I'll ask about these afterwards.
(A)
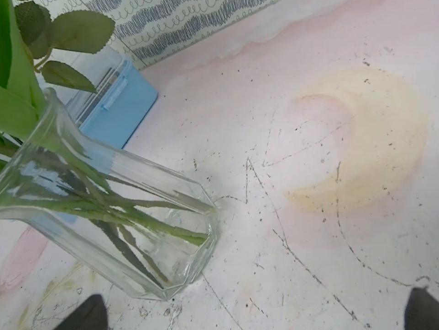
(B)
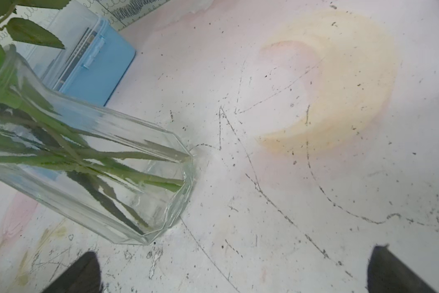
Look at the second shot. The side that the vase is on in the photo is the left.
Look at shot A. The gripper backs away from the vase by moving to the right.
